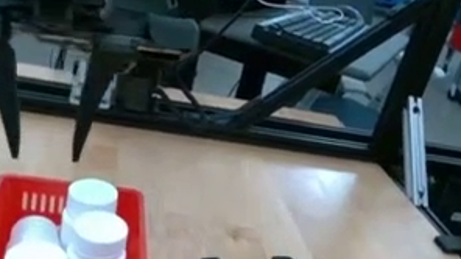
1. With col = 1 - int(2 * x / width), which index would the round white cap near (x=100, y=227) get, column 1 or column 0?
column 1
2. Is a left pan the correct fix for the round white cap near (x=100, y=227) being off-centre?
yes
